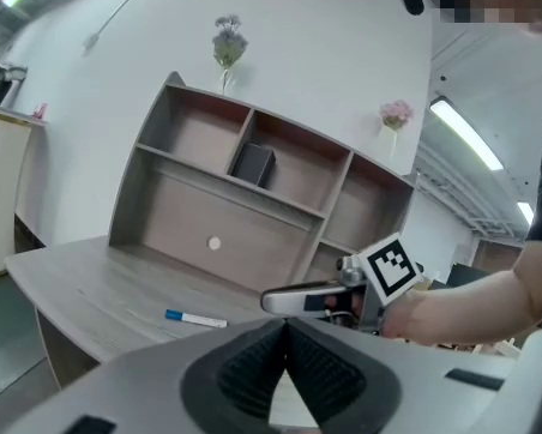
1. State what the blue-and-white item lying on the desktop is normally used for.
It is normally used for writing or drawing.
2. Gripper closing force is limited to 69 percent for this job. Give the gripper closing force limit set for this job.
69 percent
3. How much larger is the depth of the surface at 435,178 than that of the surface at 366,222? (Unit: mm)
1786
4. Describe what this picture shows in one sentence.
A tilted wide-angle view shows a grey desk with a shelf unit against a white wall, a pen lying on the desktop, flowers on the wall, and a person's arm reaching in from the right beside a device with a black-and-white square tag.
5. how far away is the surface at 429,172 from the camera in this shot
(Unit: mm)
2257
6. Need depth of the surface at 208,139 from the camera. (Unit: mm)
490
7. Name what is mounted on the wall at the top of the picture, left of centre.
Purple flowers with green stems
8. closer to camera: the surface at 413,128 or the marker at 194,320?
marker at 194,320
